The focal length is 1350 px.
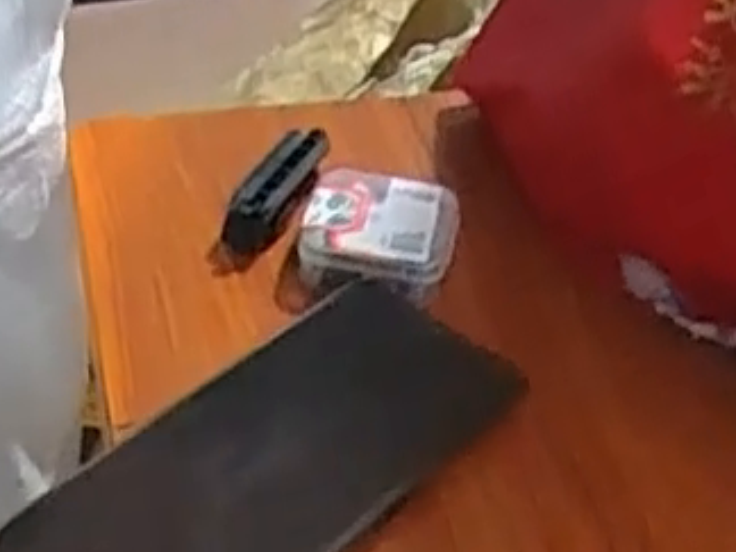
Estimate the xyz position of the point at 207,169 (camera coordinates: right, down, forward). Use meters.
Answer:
(-0.062, -0.042, 0.524)

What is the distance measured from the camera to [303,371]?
0.451 m

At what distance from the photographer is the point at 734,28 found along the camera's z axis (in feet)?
1.335

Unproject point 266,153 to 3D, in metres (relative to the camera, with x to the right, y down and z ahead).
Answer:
(-0.041, -0.050, 0.550)

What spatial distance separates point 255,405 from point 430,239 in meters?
0.100

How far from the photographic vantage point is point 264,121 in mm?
563

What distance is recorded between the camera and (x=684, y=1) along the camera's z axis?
415mm

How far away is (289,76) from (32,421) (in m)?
0.259

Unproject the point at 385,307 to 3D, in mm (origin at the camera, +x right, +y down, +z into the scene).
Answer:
(6, 11, 470)

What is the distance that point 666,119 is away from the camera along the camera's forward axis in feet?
1.491

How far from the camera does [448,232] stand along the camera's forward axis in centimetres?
50.4

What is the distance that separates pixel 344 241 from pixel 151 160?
9.0 cm

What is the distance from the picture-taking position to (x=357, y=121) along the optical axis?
1.872 feet

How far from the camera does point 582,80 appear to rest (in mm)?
483

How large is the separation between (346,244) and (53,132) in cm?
12.0

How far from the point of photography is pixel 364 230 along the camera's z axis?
1.618ft

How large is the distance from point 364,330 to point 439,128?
159mm
